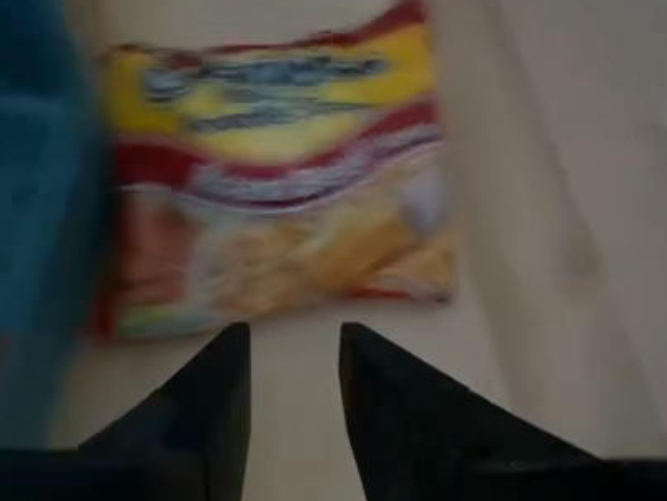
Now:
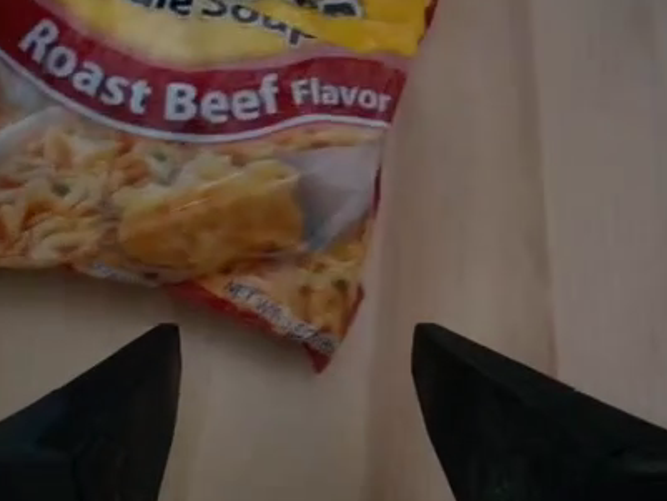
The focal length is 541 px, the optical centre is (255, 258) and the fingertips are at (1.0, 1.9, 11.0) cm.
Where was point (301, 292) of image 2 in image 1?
[421, 267]
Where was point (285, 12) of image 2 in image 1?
[339, 91]
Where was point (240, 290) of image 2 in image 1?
[383, 279]
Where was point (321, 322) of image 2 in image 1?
[439, 280]
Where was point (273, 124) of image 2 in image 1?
[369, 173]
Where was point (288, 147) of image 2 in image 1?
[384, 183]
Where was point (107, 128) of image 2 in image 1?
[267, 216]
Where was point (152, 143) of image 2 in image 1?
[300, 215]
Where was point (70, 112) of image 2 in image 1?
[240, 215]
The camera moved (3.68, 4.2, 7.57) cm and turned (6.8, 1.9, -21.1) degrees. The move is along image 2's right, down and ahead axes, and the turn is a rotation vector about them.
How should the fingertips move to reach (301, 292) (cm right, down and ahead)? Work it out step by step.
In image 1: (421, 267)
Lens distortion: small
Without the rotation = (421, 267) rotated by (-6.8, -1.9, 21.1) degrees = (378, 386)
Shift in y = 386 - 292 = 94 px
Pixels from centre = 386 - 258 = 128 px
Depth = (focal length · move down - pixels from centre · move ahead) / shift = (541 · 4.2 - 128 · 7.57) / 94 = (2272.2 - 968.96) / 94 = 1303.24 / 94 = 13.9 cm
Right of the camera = (x - centre x) · depth / focal length = (301 - 255) · 13.9 / 541 = 1.2 cm
Down from the camera = (y - centre y) · depth / focal length = (292 - 258) · 13.9 / 541 = 0.9 cm
From the fingertips = (right, down, depth) - fingertips = (1.2, 0.9, 13.9) - (1.0, 1.9, 11.0) = (0.2, -1.0, 2.9) cm
If I closed now, would that point be between the fingertips? no
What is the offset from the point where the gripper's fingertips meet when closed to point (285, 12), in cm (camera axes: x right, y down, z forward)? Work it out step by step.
In image 1: (339, 91)
Lens distortion: small
Without the rotation = (339, 91) rotated by (-6.8, -1.9, 21.1) degrees = (360, 195)
Shift in y = 195 - 12 = 183 px
Pixels from centre = 195 - 258 = -63 px
Depth = (focal length · move down - pixels from centre · move ahead) / shift = (541 · 4.2 - (-63) · 7.57) / 183 = (2272.2 - (-476.91)) / 183 = 2749.11 / 183 = 15.0 cm
Right of the camera = (x - centre x) · depth / focal length = (285 - 255) · 15.0 / 541 = 0.8 cm
Down from the camera = (y - centre y) · depth / focal length = (12 - 258) · 15.0 / 541 = -6.8 cm
From the fingertips = (right, down, depth) - fingertips = (0.8, -6.8, 15.0) - (1.0, 1.9, 11.0) = (-0.2, -8.7, 4.0) cm
If I closed now, would that point be between the fingertips? no
